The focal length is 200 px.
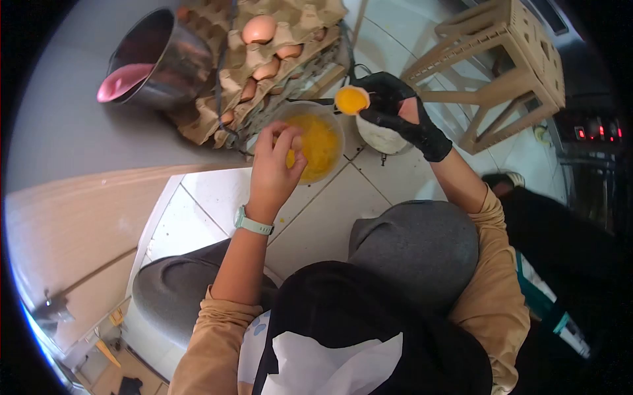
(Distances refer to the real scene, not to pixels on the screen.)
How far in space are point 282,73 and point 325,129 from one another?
19.5 cm

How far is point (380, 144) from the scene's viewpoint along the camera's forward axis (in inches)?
19.07

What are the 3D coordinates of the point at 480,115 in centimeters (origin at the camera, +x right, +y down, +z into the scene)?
(39.7, -20.9, 34.2)

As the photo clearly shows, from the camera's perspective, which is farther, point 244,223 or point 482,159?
point 482,159

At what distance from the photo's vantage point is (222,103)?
240 millimetres

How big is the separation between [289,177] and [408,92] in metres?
0.202

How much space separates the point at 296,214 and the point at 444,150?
407mm

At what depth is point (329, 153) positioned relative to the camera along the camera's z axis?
1.472ft

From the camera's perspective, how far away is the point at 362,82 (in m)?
0.226

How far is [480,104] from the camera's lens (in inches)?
12.03

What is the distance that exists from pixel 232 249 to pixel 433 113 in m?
0.624

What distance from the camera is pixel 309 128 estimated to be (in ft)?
1.490

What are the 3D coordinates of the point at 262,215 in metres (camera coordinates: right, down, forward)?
(-0.075, 0.019, 0.276)

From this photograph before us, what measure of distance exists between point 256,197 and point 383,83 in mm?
227

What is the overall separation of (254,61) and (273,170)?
159mm

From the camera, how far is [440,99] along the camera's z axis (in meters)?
0.399

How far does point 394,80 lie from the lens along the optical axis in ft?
0.703

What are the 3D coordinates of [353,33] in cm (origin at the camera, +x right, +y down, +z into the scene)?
(6.6, -29.9, 26.5)

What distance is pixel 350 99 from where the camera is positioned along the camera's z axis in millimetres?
234
